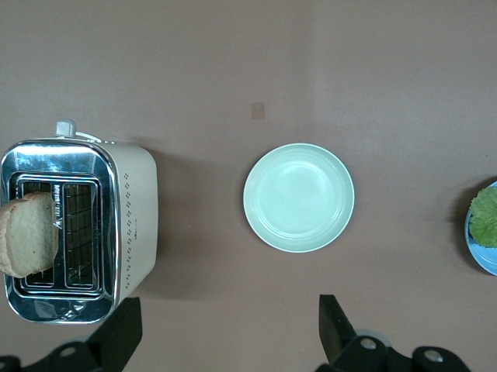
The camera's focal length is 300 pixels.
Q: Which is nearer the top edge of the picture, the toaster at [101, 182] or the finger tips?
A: The toaster at [101, 182].
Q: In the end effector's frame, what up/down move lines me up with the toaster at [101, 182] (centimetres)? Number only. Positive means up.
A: 5.2
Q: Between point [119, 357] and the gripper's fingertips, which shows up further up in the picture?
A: The gripper's fingertips.
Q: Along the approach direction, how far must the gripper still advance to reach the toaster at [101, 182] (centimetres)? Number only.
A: 21.9
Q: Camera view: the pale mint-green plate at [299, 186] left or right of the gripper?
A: right
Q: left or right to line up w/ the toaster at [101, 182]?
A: left
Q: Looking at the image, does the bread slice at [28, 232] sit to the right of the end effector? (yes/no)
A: No.
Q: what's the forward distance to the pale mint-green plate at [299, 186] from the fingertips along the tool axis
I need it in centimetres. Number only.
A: 39.2
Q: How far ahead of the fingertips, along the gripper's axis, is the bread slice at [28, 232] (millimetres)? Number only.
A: 206
